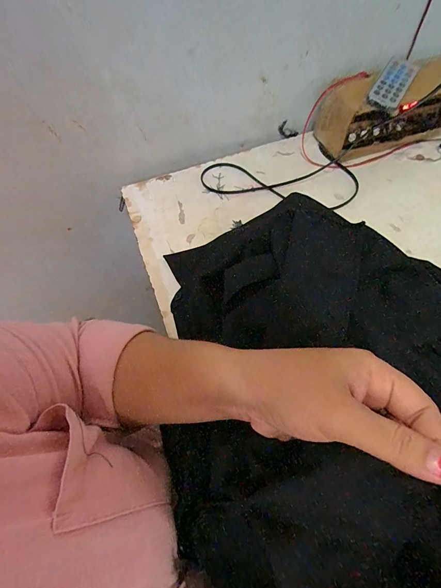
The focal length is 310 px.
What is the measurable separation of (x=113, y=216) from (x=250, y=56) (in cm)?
28.7

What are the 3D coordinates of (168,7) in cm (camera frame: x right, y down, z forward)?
(-5.1, -28.0, 30.7)

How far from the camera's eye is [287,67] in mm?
414

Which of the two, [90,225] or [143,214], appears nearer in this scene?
[143,214]

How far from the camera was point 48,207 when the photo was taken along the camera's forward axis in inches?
17.60

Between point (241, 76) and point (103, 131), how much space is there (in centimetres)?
18.8

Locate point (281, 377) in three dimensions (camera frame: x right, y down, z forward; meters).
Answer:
(0.035, 0.048, 0.182)

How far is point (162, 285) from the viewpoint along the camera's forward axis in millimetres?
371

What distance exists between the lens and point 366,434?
155 mm

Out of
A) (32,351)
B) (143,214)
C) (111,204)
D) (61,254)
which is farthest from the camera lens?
(61,254)

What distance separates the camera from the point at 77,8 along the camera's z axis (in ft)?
0.84

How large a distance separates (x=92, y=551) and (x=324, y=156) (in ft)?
1.68

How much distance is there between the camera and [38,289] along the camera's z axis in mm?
553

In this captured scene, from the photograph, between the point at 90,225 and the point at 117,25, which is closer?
the point at 117,25

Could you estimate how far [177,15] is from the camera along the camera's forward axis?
319 millimetres

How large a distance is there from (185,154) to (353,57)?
0.876ft

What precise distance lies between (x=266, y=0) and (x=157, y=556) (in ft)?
1.70

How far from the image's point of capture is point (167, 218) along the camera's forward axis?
1.381ft

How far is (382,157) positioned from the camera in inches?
17.74

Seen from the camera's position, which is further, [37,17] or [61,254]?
[61,254]

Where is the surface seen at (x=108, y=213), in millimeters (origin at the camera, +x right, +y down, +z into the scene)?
(-173, -124, 486)

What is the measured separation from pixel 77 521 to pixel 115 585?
0.147ft

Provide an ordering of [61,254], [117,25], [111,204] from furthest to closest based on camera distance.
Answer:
1. [61,254]
2. [111,204]
3. [117,25]
